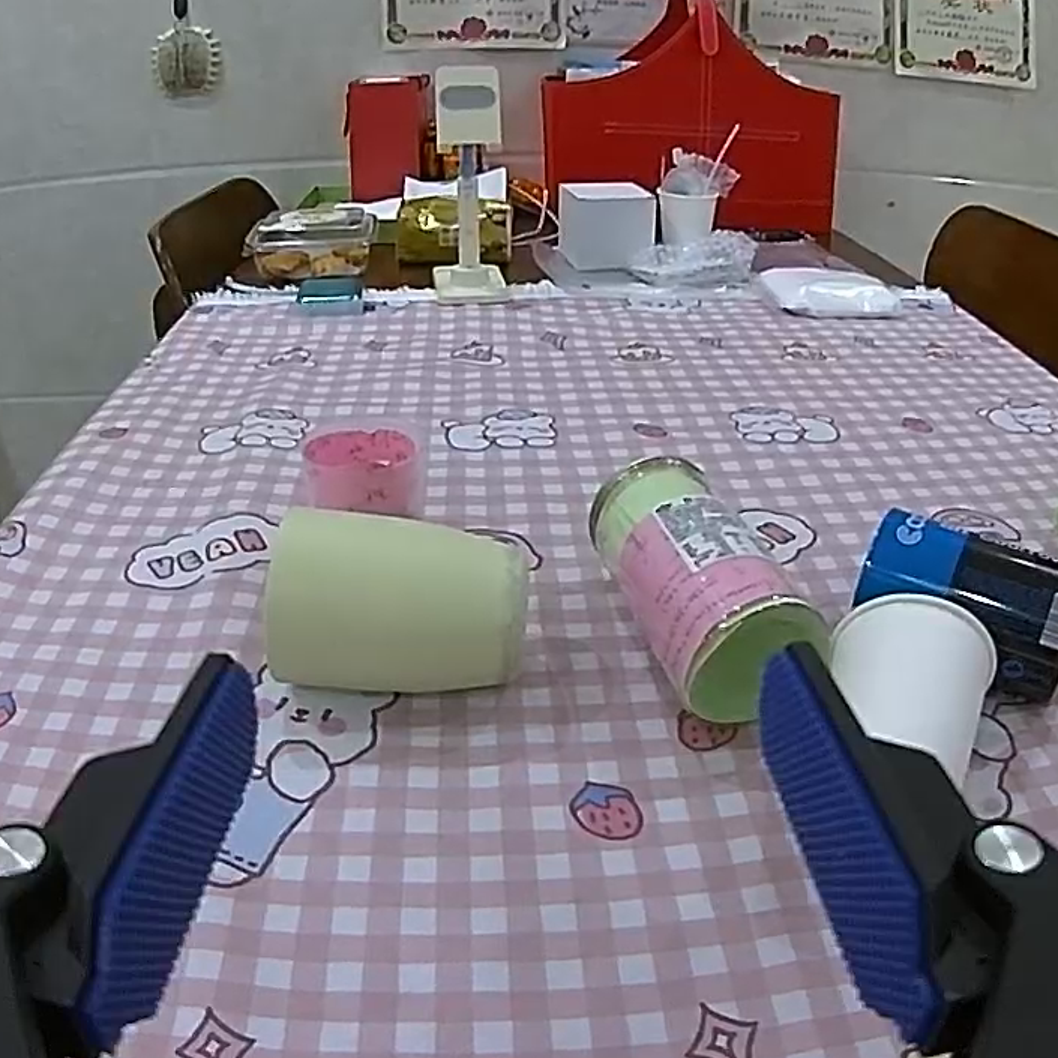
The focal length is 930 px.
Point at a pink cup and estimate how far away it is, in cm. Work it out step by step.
Location: (357, 470)
Edge pixels: (301, 463), (426, 474)
Apparent span = √((426 - 301)² + (474 - 463)²) = 125 px
True span ≈ 6.4 cm
Distance = focal length · true span / apparent span = 930 · 6.4 / 125 = 47.6 cm
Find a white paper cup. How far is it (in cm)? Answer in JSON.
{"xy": [908, 659], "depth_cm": 31.8}
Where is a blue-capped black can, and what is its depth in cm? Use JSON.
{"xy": [1033, 605], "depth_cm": 35.4}
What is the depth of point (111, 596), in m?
0.458
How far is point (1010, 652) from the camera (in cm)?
35.7
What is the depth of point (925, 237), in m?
1.478
